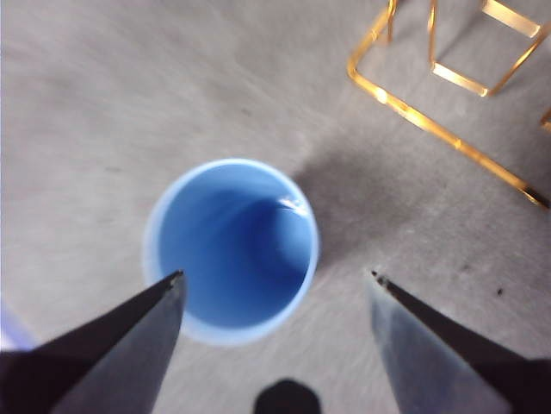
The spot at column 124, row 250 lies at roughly 0.31 m from the camera.
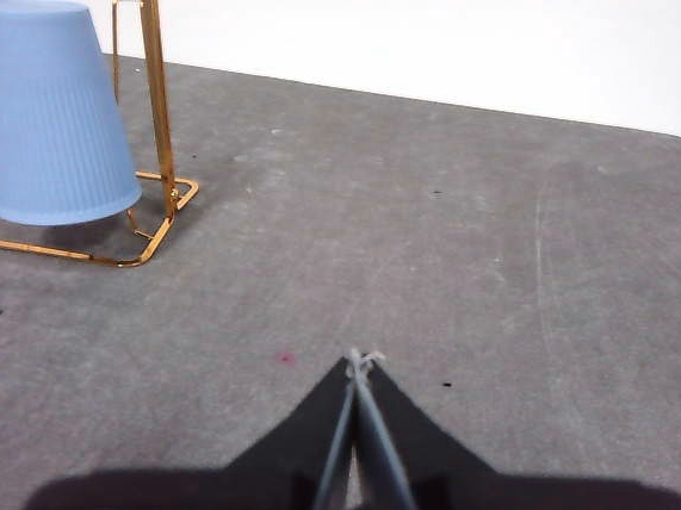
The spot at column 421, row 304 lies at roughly 0.34 m from the camera.
